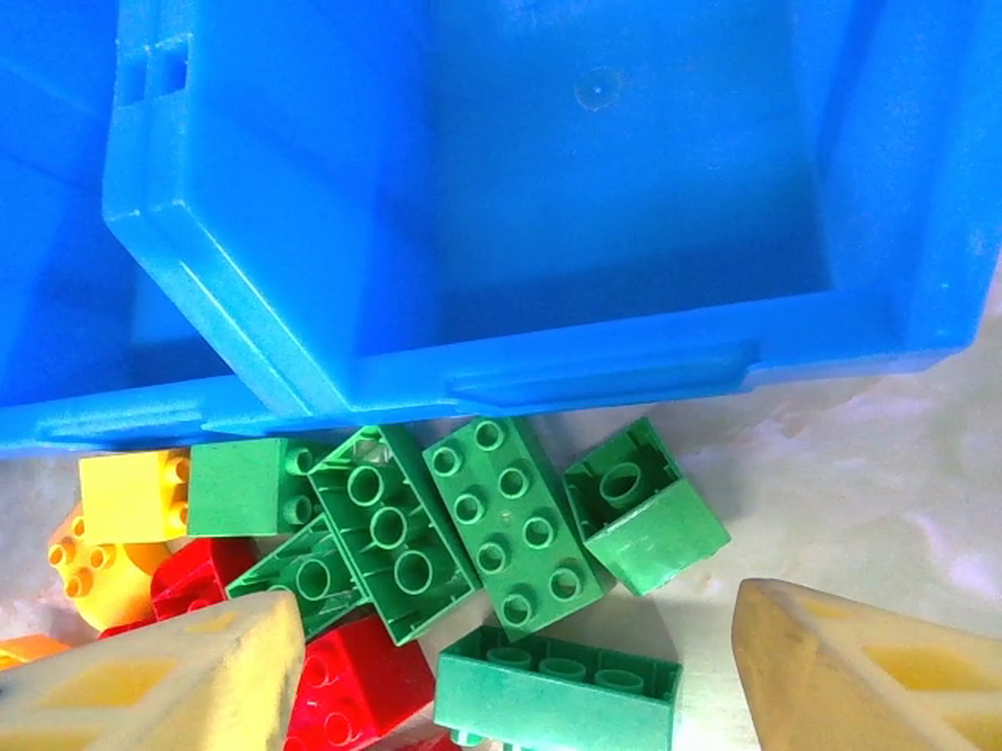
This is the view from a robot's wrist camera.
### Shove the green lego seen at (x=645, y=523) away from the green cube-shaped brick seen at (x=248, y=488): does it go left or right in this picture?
right

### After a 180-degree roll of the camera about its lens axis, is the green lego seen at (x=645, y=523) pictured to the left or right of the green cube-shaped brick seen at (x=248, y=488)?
left

